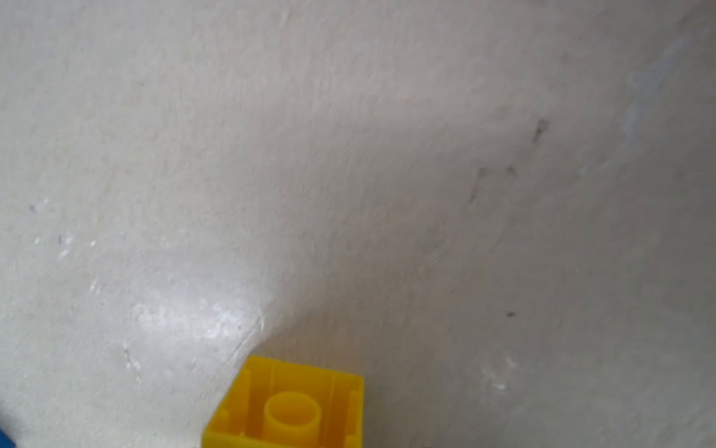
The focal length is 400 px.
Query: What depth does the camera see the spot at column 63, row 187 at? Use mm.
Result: Measured from the camera, the spot at column 63, row 187 is 100 millimetres away.
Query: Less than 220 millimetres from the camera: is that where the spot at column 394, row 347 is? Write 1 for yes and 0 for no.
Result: 1
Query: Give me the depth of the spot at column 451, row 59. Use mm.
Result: From the viewpoint of this photo, the spot at column 451, row 59 is 93 millimetres away.
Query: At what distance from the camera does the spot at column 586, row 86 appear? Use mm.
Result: In camera coordinates, the spot at column 586, row 86 has a depth of 93 millimetres.
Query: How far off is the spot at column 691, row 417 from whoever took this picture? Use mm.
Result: The spot at column 691, row 417 appears at a camera distance of 105 millimetres.
